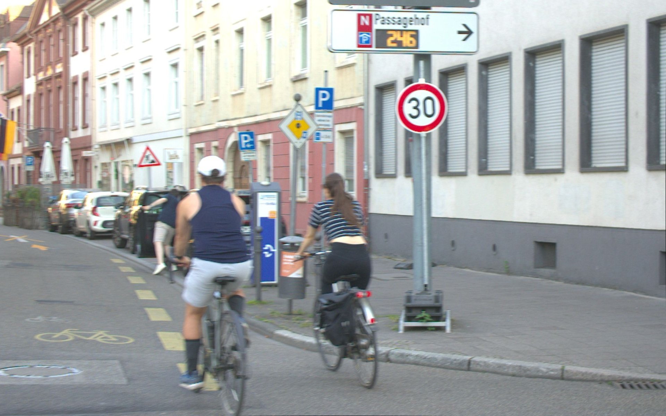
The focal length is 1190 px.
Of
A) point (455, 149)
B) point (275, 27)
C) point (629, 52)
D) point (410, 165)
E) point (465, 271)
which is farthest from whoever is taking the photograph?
point (275, 27)

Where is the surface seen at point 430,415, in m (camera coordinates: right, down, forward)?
(0.68, 1.44, 8.14)

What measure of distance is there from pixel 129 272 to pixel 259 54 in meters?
15.0

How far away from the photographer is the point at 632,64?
1714cm

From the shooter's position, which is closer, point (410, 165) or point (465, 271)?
point (465, 271)

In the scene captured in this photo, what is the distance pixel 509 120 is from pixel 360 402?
12.9 meters

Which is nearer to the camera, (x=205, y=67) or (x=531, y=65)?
(x=531, y=65)

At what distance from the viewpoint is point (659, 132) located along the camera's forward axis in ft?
53.3

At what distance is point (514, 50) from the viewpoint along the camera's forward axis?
2044 cm

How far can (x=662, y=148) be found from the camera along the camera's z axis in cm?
1610

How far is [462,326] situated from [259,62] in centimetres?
2398

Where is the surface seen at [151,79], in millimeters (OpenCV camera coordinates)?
(-7616, -5236, 50348)

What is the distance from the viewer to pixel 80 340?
472 inches

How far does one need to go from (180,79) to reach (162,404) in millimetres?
38860

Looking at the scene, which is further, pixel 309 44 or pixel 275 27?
pixel 275 27

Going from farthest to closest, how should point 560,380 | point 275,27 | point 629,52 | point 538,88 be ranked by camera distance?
point 275,27 > point 538,88 > point 629,52 > point 560,380

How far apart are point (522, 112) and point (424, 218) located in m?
4.73

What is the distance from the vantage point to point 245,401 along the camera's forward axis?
7999mm

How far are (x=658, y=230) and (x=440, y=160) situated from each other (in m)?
8.33

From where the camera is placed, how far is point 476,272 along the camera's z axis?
2116 cm

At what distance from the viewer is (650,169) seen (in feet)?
53.9

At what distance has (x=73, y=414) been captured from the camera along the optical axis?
312 inches

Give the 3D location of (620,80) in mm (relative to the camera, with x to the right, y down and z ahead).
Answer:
(4251, -1788, 17422)
